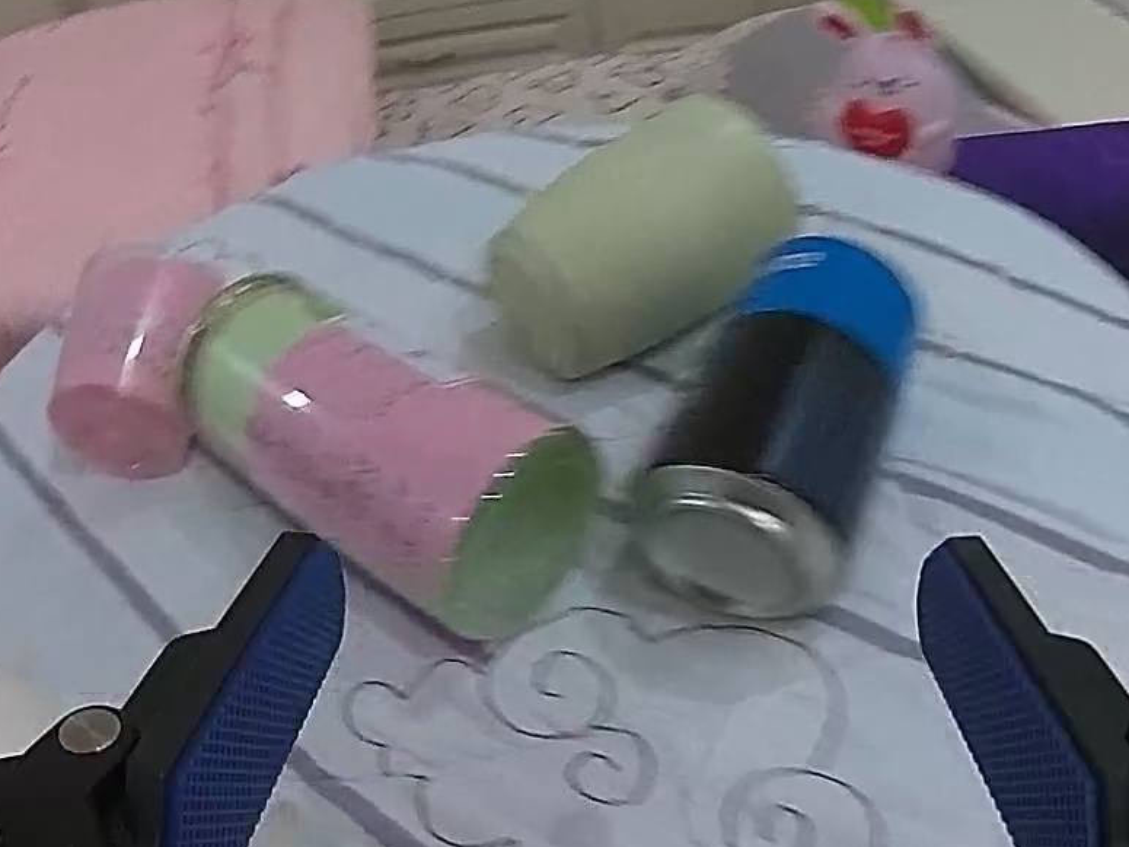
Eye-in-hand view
What gripper opening do I need for the pale green roll at [662, 220]? Use millimeters.
Answer: My estimate is 74mm.
Taking depth into account, what's the distance between the pink cup at [136, 306] and the pale green roll at [662, 220]? Use millimeters.
Answer: Best guess: 197mm.
Sanity check: how long is the pale green roll at [662, 220] really? Use millimeters.
Answer: Approximately 118mm.
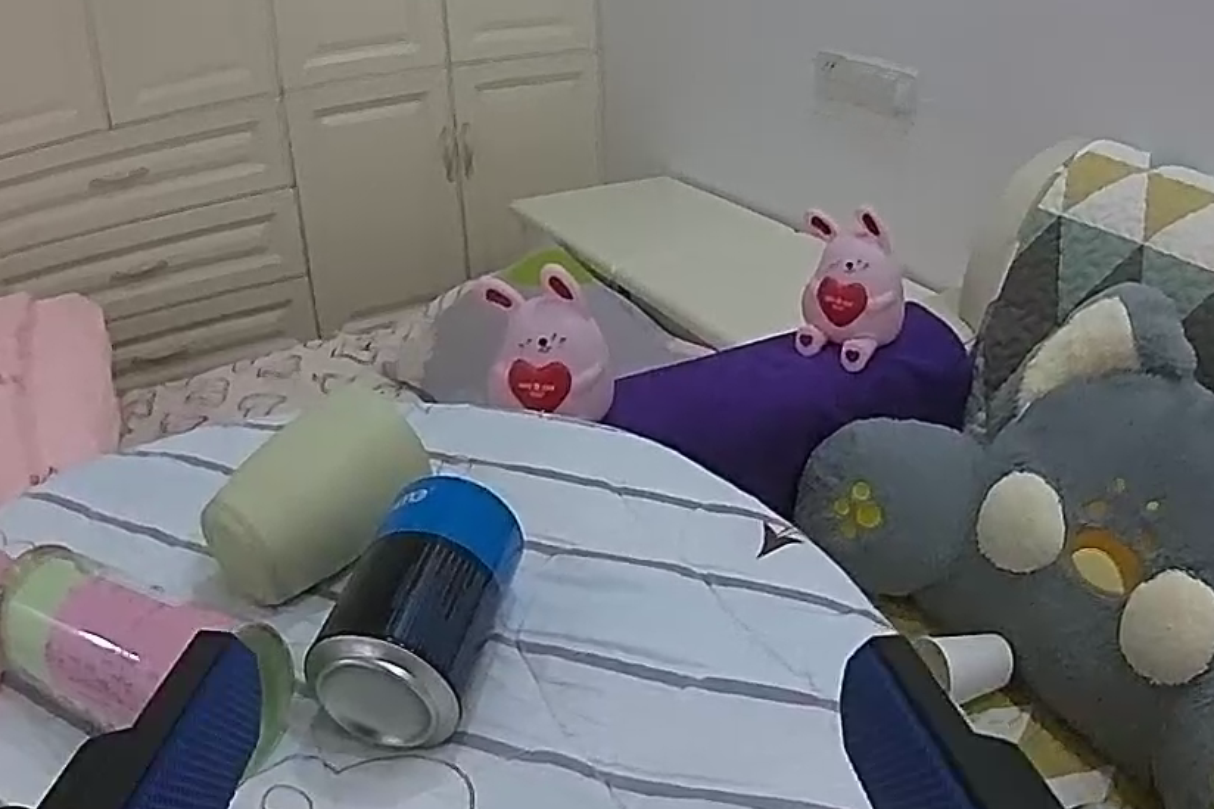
What gripper opening do I need for the blue can? Use millimeters.
Answer: My estimate is 60mm.
Taking depth into account, what's the distance between the blue can at [386, 668] and the pale green roll at [313, 495]? Use millimeters.
Answer: Best guess: 125mm.
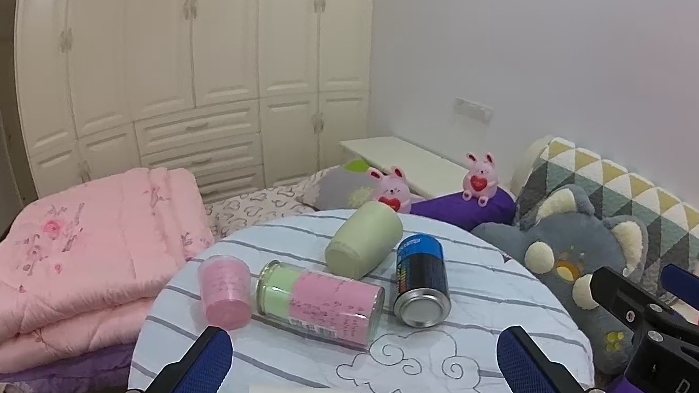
Taking depth into account, what's the distance between the pink cup at [223, 275] and the blue can at [422, 304]? Use millimeters.
Answer: Best guess: 227mm.
